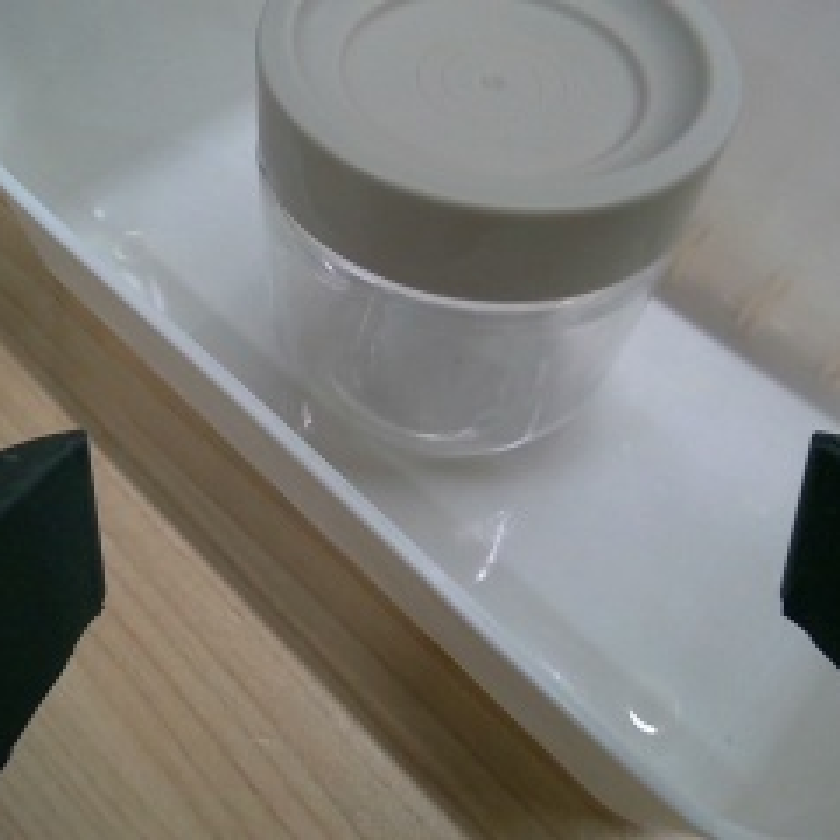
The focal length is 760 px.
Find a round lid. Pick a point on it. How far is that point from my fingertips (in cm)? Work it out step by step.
Where the fingertips would meet: pixel (433, 463), depth ≈ 11.2 cm
Round lid: pixel (495, 131), depth ≈ 12.2 cm
Ahead = object depth - fingertip depth = 12.2 - 11.2 = 1.0 cm
Right of the fingertips ≈ 1.1 cm
Down from the fingertips ≈ -5.3 cm
Distance = sqrt(ahead^2 + right^2 + down^2) = sqrt(1.0^2 + 1.1^2 + (-5.3)^2) = 5.5 cm
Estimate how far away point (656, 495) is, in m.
0.18
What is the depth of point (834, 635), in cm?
8.3
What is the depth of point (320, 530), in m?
0.16
